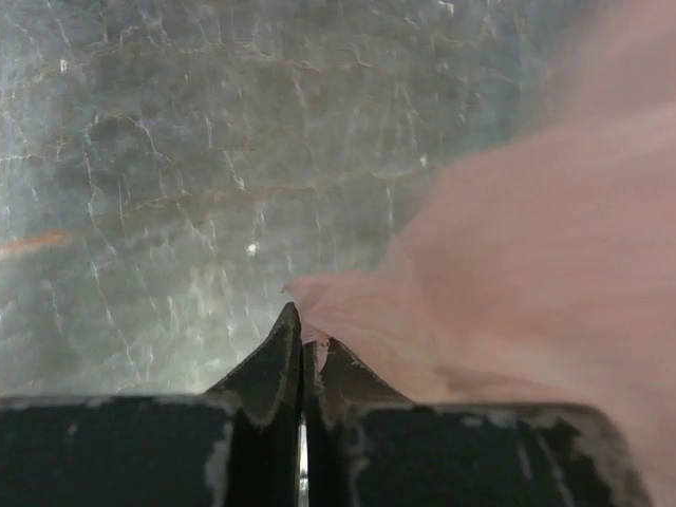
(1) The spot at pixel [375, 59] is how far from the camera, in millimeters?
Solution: 225 mm
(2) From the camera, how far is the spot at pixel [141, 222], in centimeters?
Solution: 19.4 cm
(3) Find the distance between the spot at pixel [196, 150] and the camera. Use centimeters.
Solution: 19.6 cm
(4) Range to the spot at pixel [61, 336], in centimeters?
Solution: 19.3 cm
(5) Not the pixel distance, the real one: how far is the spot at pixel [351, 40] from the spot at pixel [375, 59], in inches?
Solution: 0.7 in
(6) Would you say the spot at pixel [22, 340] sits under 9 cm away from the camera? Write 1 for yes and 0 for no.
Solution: 0
